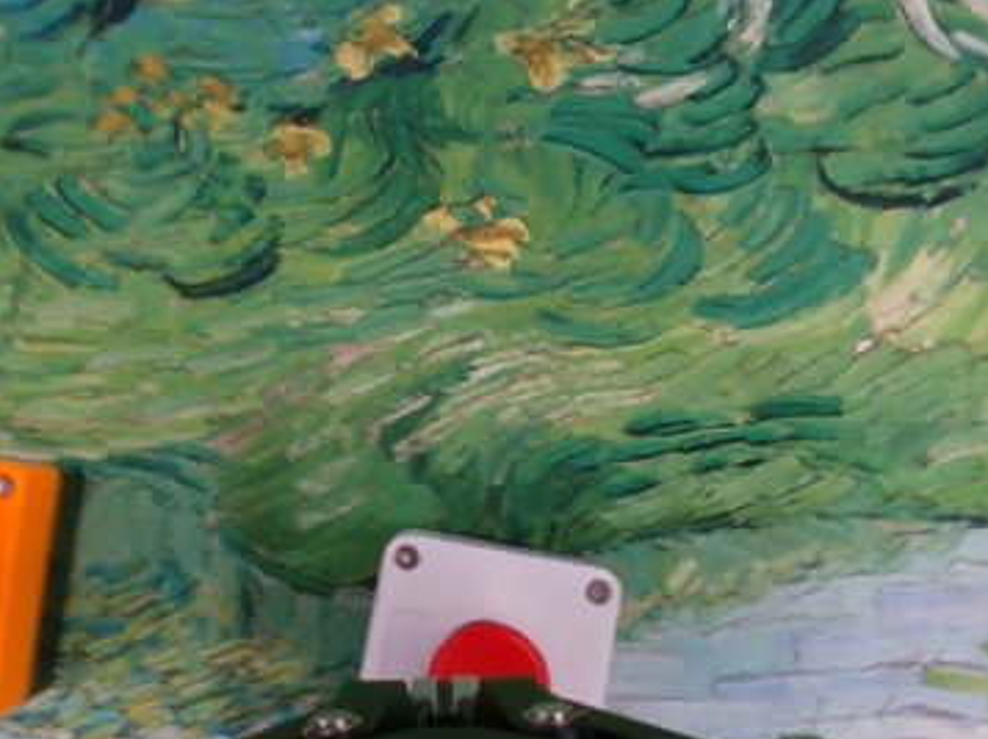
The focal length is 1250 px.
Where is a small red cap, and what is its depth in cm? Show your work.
Pixel: (485, 651)
Opposite edges: (440, 647), (542, 655)
Size in the image = sqrt((542 - 440)**2 + (655 - 647)**2) = 102 px
True size ~ 2.9 cm
Distance = focal length * true size / size in the image = 1250 * 2.9 / 102 = 35.5 cm
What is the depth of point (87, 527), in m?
0.441
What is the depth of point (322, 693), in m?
0.437
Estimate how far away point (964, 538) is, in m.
0.438
